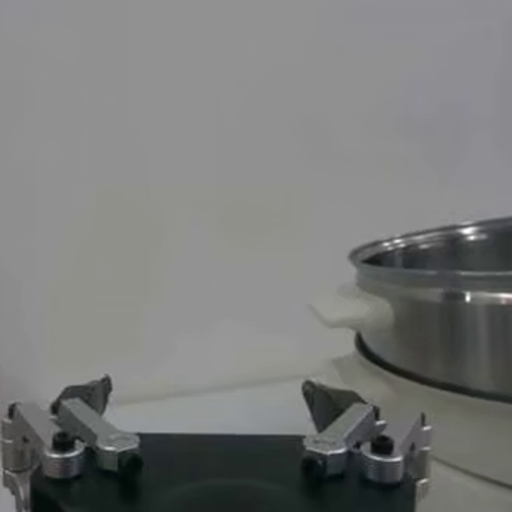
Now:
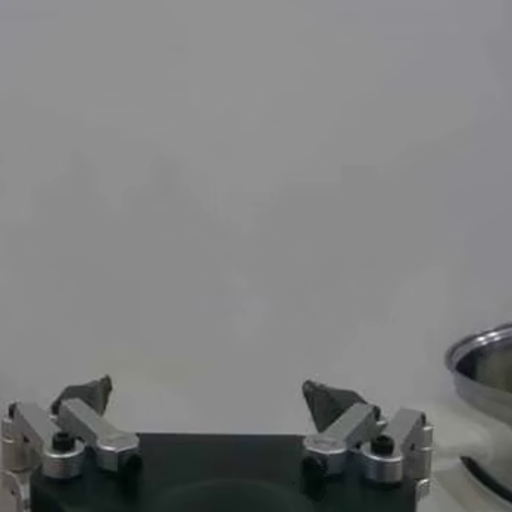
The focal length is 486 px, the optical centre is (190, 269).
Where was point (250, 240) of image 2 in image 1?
[188, 159]
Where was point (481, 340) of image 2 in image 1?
[387, 245]
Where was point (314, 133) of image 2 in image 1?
[253, 52]
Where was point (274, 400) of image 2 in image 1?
[207, 317]
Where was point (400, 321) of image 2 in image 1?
[328, 243]
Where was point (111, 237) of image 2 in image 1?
[49, 152]
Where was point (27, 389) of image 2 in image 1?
out of view
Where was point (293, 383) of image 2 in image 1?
[225, 300]
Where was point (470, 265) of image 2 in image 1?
[395, 191]
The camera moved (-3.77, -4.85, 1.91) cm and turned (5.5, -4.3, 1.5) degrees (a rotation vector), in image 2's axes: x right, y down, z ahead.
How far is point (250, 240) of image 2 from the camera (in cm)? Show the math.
Match in image 1: (188, 159)
Lens distortion: small
Corrected for the turn = (188, 159) rotated by (-5.5, 4.3, -1.5) degrees = (222, 207)
Disparity in y = 207 − 240 = -33 px
Pixels from centre = 207 − 269 = -62 px
Depth = (focal length × move down − pixels from centre × move ahead) / disparity = (486 × (-4.85) − (-62) × 1.91) / (-33) = (-2357.1 − (-118.42)) / (-33) = -2238.68 / (-33) = 67.8 cm
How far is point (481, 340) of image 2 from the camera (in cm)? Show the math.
Match in image 1: (387, 245)
Lens distortion: small
Corrected for the turn = (387, 245) rotated by (-5.5, 4.3, -1.5) degrees = (431, 286)
Disparity in y = 286 − 340 = -54 px
Pixels from centre = 286 − 269 = 17 px
Depth = (focal length × move down − pixels from centre × move ahead) / disparity = (486 × (-4.85) − 17 × 1.91) / (-54) = (-2357.1 − 32.47) / (-54) = -2389.57 / (-54) = 44.3 cm
